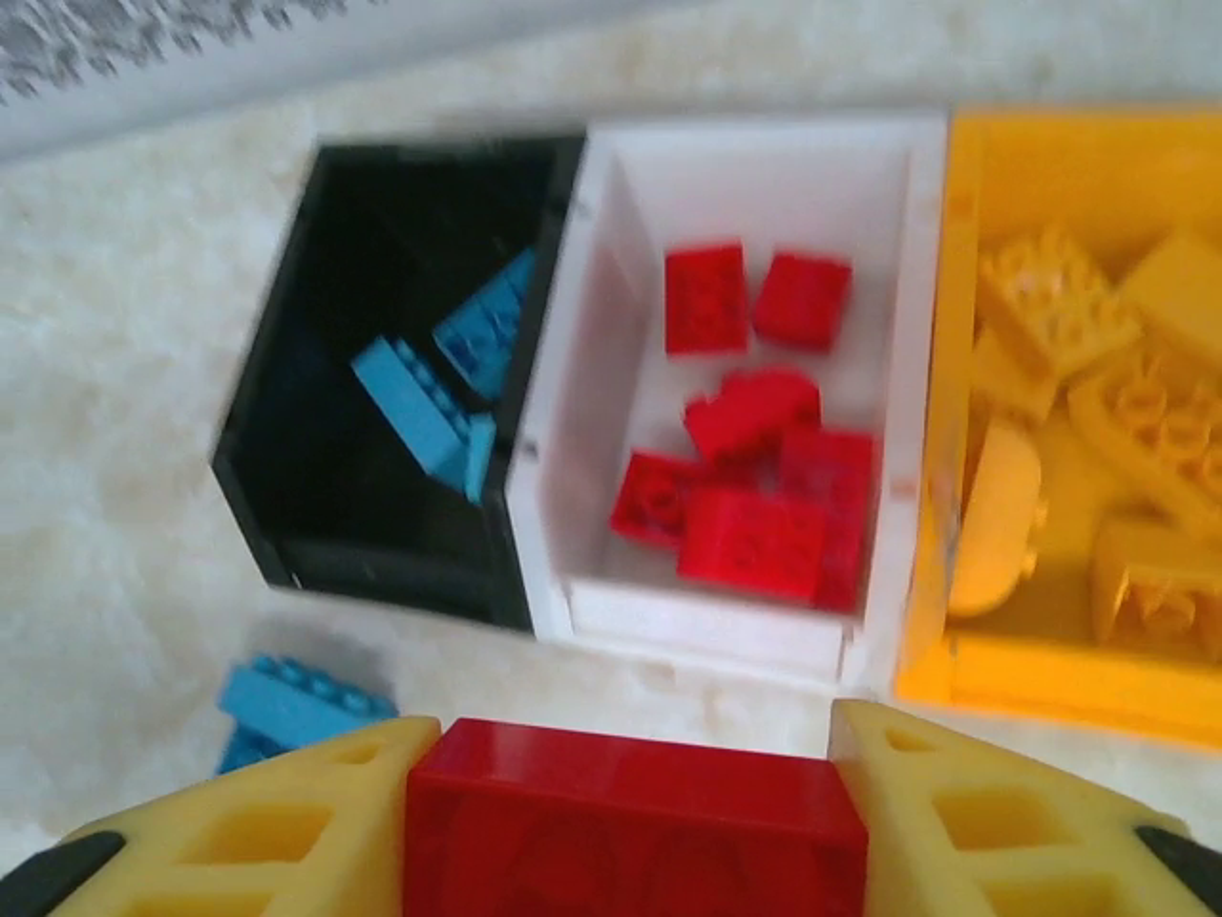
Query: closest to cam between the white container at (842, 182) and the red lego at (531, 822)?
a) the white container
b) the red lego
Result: b
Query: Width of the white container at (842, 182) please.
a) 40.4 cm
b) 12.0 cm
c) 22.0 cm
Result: b
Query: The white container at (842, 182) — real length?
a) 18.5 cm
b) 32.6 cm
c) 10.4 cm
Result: a
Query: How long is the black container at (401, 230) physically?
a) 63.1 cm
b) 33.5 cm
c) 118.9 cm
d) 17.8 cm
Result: d
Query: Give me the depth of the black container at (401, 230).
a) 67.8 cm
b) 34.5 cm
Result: b
